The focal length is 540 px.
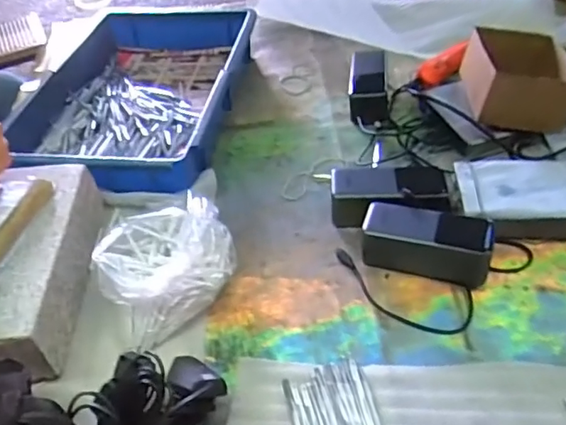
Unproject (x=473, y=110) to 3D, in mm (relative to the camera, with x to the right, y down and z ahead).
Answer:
(259, -139, 748)

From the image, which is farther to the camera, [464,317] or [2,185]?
[2,185]

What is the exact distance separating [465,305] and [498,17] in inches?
22.12

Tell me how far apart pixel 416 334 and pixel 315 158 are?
0.307 m

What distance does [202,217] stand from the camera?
22.75 inches

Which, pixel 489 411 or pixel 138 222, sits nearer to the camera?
pixel 489 411

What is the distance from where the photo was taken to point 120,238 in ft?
1.953

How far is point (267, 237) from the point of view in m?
0.654

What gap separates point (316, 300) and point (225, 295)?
0.100 metres

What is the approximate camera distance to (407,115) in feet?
2.678

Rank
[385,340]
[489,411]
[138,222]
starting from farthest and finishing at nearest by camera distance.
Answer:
1. [138,222]
2. [385,340]
3. [489,411]

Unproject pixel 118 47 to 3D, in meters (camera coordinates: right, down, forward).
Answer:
(-0.319, -0.319, 1.033)

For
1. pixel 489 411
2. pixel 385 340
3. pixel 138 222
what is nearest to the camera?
pixel 489 411

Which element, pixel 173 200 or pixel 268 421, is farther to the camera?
pixel 173 200

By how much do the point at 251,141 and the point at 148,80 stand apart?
0.275 meters

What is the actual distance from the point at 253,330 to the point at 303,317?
0.054 metres

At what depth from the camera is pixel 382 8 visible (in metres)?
1.059

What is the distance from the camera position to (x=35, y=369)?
0.503 meters

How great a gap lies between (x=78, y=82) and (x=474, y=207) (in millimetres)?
661

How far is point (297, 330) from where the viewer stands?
1.829 feet

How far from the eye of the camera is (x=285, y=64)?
964 millimetres

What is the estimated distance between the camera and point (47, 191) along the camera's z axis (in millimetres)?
602

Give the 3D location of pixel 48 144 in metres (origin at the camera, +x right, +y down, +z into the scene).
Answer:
(-0.347, -0.100, 0.787)
